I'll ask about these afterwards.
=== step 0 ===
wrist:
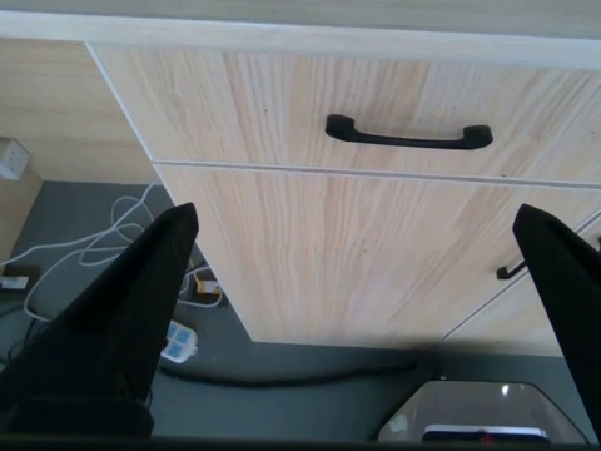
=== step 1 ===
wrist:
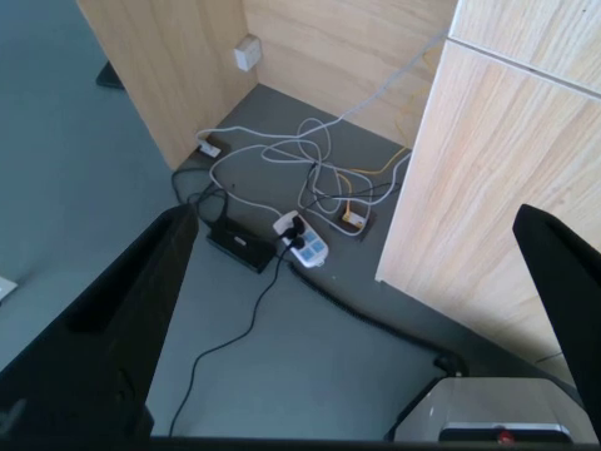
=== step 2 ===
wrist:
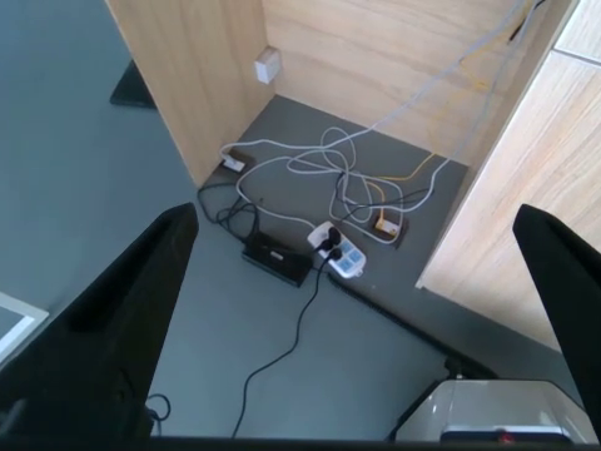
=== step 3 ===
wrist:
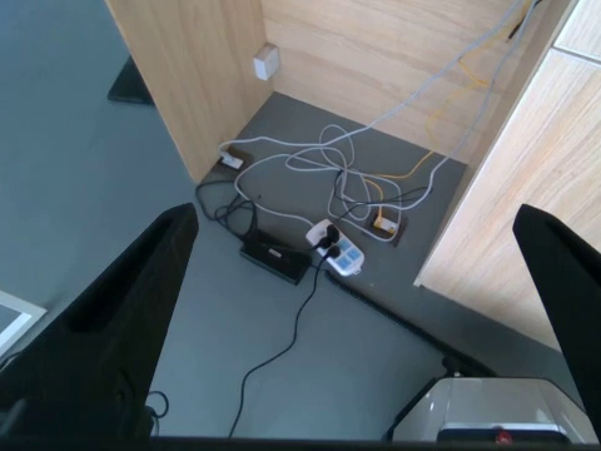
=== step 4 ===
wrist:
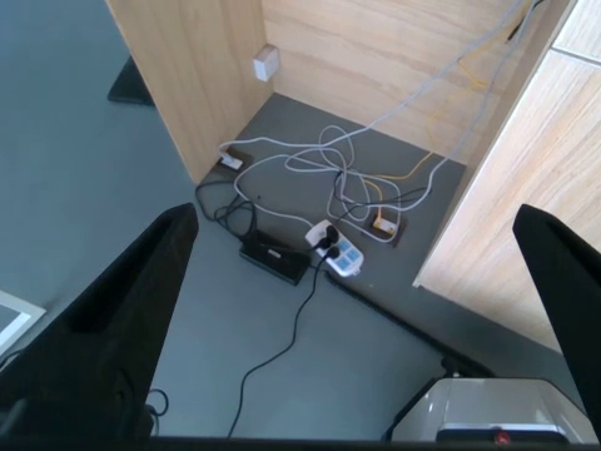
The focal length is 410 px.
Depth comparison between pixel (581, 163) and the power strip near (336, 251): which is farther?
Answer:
The power strip near (336, 251) is further away.
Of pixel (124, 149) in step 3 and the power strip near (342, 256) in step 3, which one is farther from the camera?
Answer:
I'd go with pixel (124, 149) in step 3.
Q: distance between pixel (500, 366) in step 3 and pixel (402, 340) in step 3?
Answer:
Roughly 24.4 centimeters.
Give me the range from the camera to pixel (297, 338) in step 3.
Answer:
I'd estimate 102.4 centimeters.
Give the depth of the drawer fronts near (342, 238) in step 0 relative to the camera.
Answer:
That's 49.0 centimeters.
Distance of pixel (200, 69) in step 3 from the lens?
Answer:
Somewhere near 104.9 centimeters.
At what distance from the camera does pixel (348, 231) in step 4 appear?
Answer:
Maybe 115.0 centimeters.
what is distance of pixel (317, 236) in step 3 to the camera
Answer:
I'd say 112.2 centimeters.
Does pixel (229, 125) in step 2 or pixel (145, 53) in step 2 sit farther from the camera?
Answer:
My answer is pixel (229, 125) in step 2.
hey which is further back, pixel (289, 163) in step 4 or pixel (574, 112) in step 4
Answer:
Looks like pixel (289, 163) in step 4.
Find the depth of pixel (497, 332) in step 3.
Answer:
Maybe 100.9 centimeters.
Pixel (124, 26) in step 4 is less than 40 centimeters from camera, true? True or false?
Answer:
False
